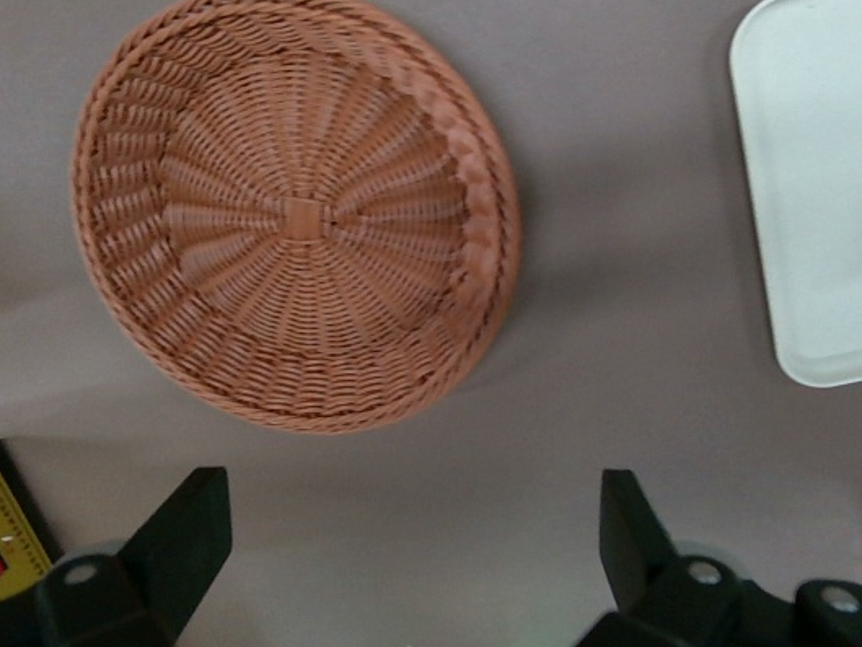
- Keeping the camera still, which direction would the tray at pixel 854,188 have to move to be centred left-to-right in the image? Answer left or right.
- Left.
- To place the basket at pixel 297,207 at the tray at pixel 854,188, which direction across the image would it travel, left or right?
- Right.
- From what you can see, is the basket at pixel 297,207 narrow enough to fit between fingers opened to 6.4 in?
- No.
